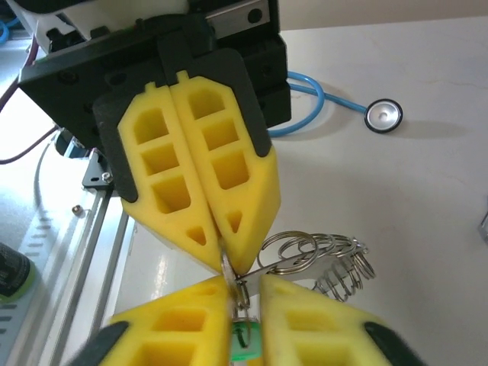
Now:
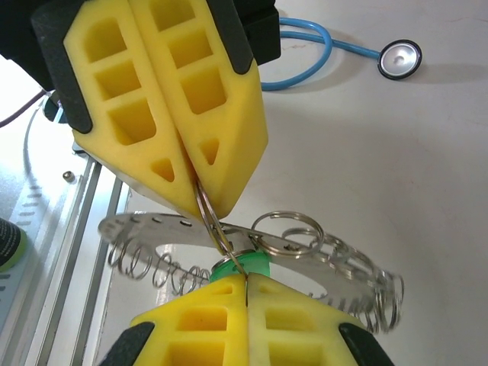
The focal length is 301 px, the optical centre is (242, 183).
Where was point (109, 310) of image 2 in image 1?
hidden
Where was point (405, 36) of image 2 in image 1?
[388, 95]
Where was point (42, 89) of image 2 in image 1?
[55, 125]
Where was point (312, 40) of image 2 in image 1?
[306, 92]
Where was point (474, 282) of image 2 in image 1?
[448, 323]
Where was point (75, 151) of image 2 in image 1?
[85, 186]
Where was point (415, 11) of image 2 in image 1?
[397, 71]
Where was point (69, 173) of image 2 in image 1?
[78, 207]
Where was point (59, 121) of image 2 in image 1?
[70, 156]
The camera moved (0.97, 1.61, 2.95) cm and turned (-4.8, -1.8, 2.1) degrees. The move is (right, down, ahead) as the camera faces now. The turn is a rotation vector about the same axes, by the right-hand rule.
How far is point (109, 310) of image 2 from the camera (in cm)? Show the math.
Match in image 1: hidden, so can't triangulate
Depth: about 25.1 cm
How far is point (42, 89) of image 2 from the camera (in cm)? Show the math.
Match in image 1: (55, 125)
Lens distortion: small
Without the rotation = (55, 125) rotated by (4.8, 1.8, -2.1) degrees = (62, 107)
Shift in x = 62 - 42 = 20 px
Pixels from centre = 62 - 242 = -180 px
Depth = (focal length * move right - pixels from centre * move ahead) / shift = (301 * 0.97 - (-180) * 2.95) / 20 = (291.97 - (-531)) / 20 = 822.97 / 20 = 41.1 cm
